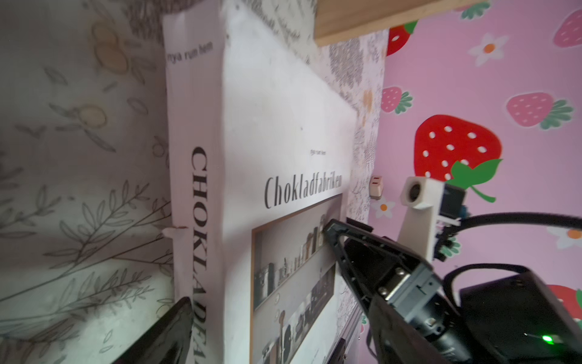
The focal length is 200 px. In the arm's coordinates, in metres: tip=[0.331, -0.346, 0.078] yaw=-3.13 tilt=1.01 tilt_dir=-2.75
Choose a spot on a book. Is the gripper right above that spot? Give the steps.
Book: pixel (261, 125)
Where the gripper would land: (244, 291)
Gap right in the picture ≈ 0.011 m
Gap up in the picture ≈ 0.080 m
Picture right, in the arm's axes = (cos(yaw), sin(yaw)) = (cos(-3.13), sin(-3.13)) = (-1.000, -0.012)
Picture up, in the arm's axes = (-sin(yaw), cos(yaw)) = (0.012, -1.000)
Move = gap right × picture right + gap up × picture up = 0.011 × (-1.000, -0.012) + 0.080 × (0.012, -1.000) = (-0.010, -0.080) m
Goal = tip + move = (0.331, -0.346) + (-0.010, -0.080) = (0.321, -0.426) m
Distance to move = √((-0.010)² + (-0.080)²) = 0.081 m
Lined up (within 0.02 m)? 0.081 ≥ 0.02, so no
